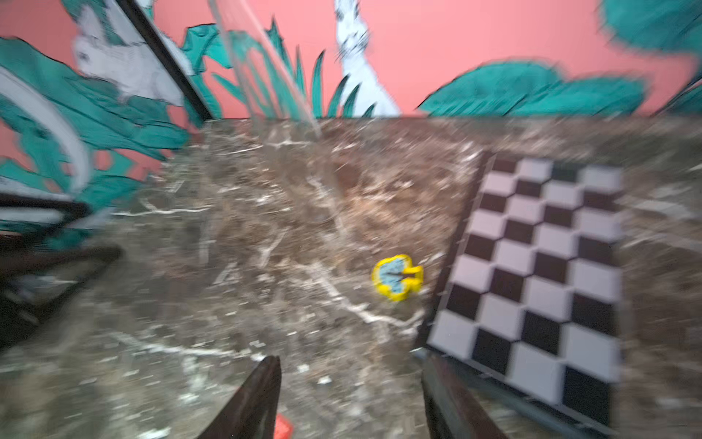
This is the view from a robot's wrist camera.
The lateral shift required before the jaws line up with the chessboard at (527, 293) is 169 millimeters right.
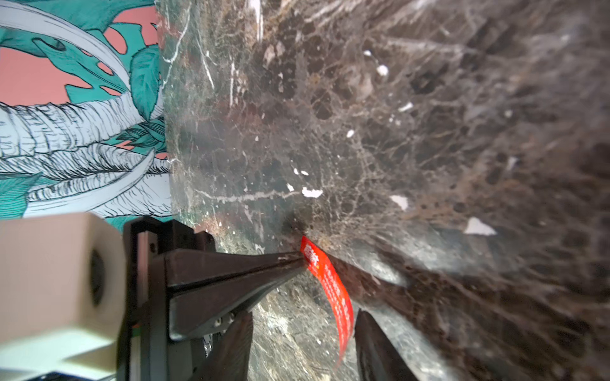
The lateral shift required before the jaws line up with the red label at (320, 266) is 11 millimeters right.
